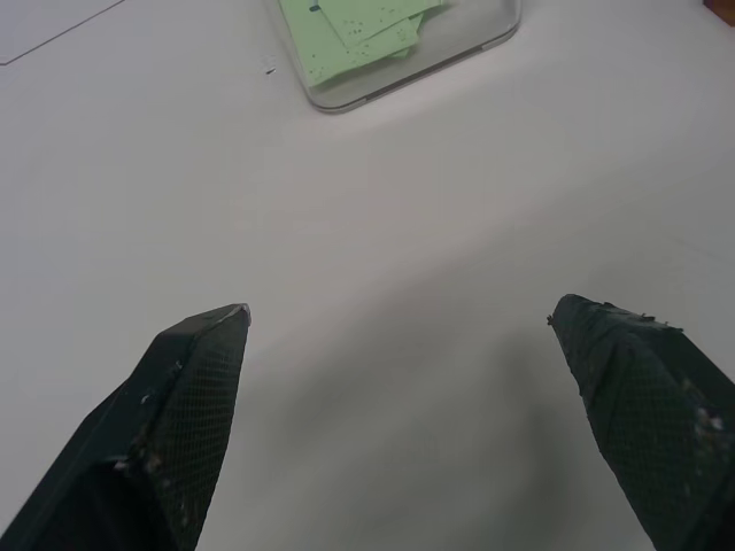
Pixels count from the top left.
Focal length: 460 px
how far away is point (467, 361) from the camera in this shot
13.4 cm.
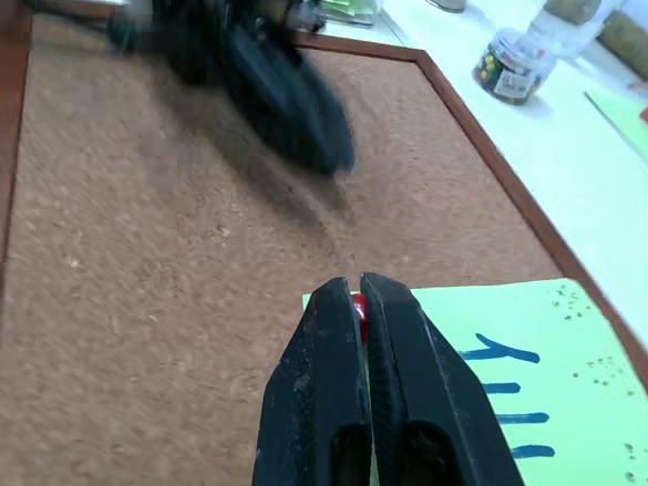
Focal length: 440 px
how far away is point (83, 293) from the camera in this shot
14.5 cm.
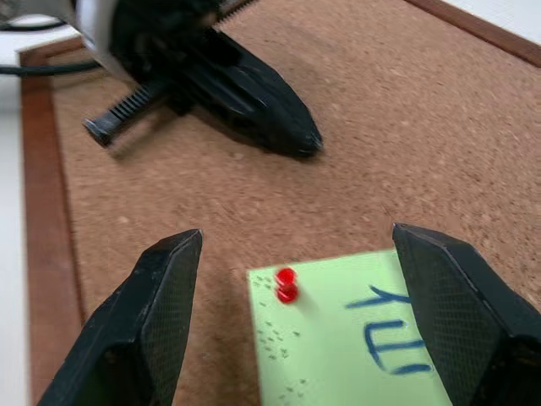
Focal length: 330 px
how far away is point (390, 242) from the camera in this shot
12.7 cm.
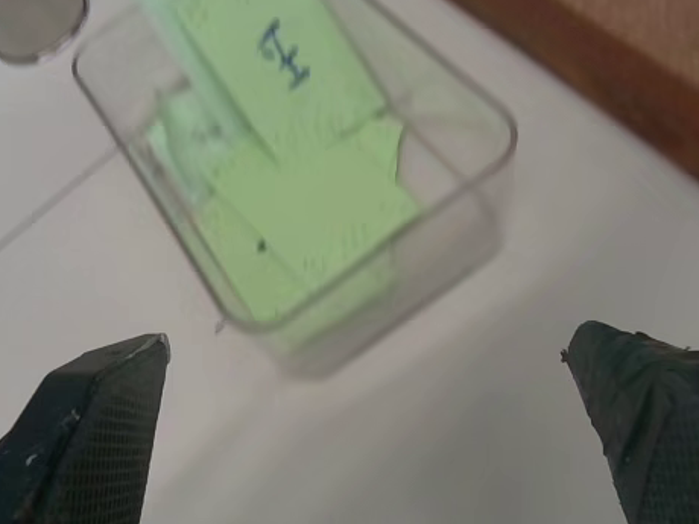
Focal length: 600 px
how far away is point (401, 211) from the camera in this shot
22.9 cm.
